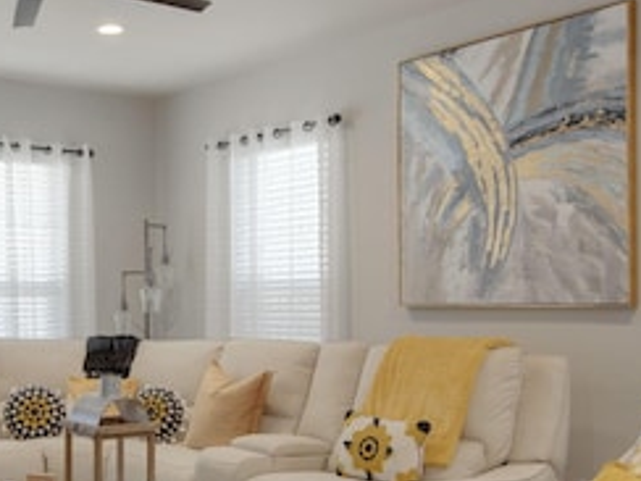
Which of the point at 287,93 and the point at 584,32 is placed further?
the point at 287,93

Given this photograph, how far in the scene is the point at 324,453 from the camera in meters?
4.34

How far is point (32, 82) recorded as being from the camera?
6.23 metres

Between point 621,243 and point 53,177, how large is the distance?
362 centimetres

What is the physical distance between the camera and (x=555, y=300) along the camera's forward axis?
4456 millimetres

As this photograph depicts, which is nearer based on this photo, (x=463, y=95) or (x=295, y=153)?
(x=463, y=95)

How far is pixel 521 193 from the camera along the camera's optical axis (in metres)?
4.60

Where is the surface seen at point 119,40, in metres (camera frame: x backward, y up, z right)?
(-5.35, 1.10, -1.11)

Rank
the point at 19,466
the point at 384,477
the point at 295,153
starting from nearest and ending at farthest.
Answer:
the point at 384,477, the point at 19,466, the point at 295,153

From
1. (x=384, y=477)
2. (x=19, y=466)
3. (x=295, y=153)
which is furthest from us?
(x=295, y=153)

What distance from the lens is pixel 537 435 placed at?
3.98 meters

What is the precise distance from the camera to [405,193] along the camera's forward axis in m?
5.12

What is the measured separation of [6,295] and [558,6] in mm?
3589

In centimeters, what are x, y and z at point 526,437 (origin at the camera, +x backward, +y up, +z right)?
(-400, -79, 80)

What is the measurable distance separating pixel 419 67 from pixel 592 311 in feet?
4.98

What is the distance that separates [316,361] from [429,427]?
3.13 ft

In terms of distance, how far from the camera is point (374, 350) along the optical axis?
4.56m

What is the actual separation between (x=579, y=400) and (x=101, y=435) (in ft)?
7.71

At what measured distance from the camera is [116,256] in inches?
261

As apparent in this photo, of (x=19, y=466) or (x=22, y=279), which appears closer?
(x=19, y=466)

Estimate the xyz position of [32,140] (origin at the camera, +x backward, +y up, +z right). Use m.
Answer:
(-6.25, 0.66, -1.88)

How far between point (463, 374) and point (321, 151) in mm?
1947

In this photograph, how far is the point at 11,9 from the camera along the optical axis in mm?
4717
